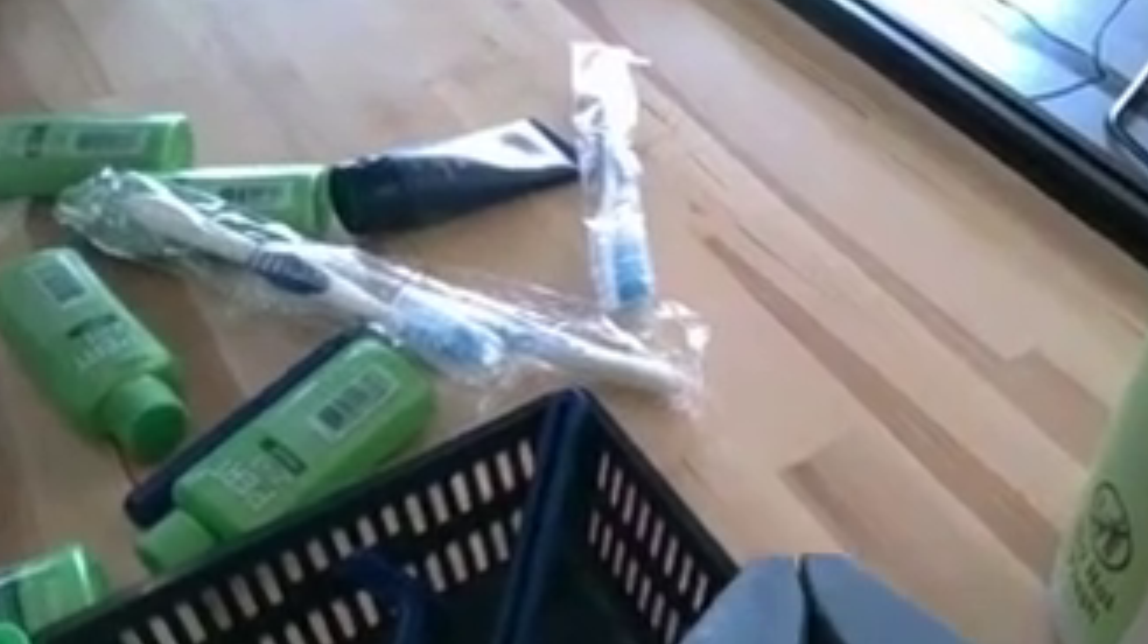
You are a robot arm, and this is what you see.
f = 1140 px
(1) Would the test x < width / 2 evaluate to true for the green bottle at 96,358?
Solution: Yes
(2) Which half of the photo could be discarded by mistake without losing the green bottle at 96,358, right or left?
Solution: Right
